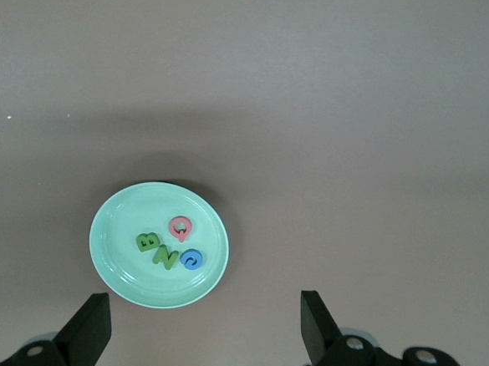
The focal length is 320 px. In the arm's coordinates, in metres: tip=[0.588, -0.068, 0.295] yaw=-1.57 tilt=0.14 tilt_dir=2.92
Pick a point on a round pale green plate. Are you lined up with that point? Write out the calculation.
Round pale green plate: at (144, 207)
Where the gripper would land: (223, 168)
Offset right in the picture ~ -0.114 m
Offset up in the picture ~ -0.056 m
Picture right, in the arm's axes = (cos(yaw), sin(yaw)) = (cos(-1.57), sin(-1.57)) = (0.001, -1.000)
Picture up, in the arm's axes = (-sin(yaw), cos(yaw)) = (1.000, 0.001)
Move = offset right * picture right + offset up * picture up = -0.114 * (0.001, -1.000) + (-0.056) * (1.000, 0.001) = (-0.056, 0.114) m
Goal = tip + move = (0.588, -0.068) + (-0.056, 0.114) = (0.532, 0.046) m
Length of the move = sqrt((-0.056)**2 + 0.114**2) = 0.127 m
Lined up (within 0.02 m)? 0.127 >= 0.02, so no
